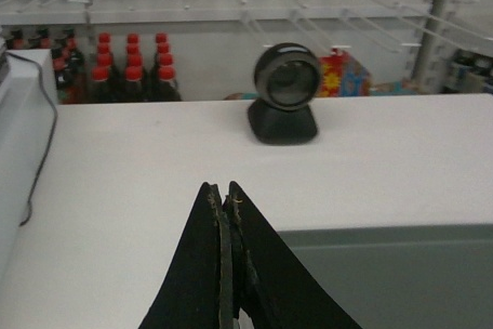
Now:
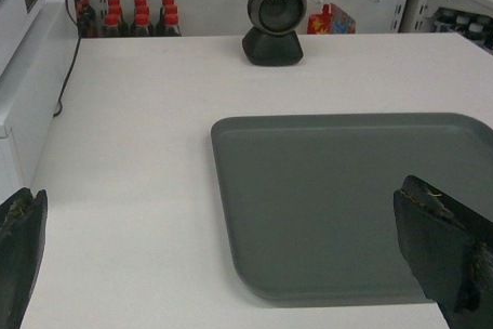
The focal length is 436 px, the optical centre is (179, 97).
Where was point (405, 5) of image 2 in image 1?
[420, 48]
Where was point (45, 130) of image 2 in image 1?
[6, 256]
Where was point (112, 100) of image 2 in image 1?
[94, 197]
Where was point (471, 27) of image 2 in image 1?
out of view
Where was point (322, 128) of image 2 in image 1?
[349, 243]
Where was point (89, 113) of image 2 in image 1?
[64, 218]
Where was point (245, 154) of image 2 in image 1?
hidden
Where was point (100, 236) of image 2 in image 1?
out of view
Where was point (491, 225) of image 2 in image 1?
on the gripper
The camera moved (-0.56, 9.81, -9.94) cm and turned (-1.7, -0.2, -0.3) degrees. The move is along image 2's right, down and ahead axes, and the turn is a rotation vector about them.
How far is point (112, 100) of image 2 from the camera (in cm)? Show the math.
Same point in image 1: (94, 197)
Lens distortion: small
Without the rotation = (94, 197) rotated by (1.7, 0.2, 0.3) degrees = (96, 183)
Parallax in y = 183 − 100 = 83 px
Pixels from centre = 183 − 97 = 86 px
Depth = (focal length × move down − pixels from centre × move ahead) / parallax = (436 × 9.81 − 86 × (-9.94)) / 83 = (4277.16 − (-854.84)) / 83 = 5132 / 83 = 61.8 cm
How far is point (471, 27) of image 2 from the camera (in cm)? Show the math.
Same point in image 1: out of view, so can't triangulate
Depth by eye ≈ 113.9 cm
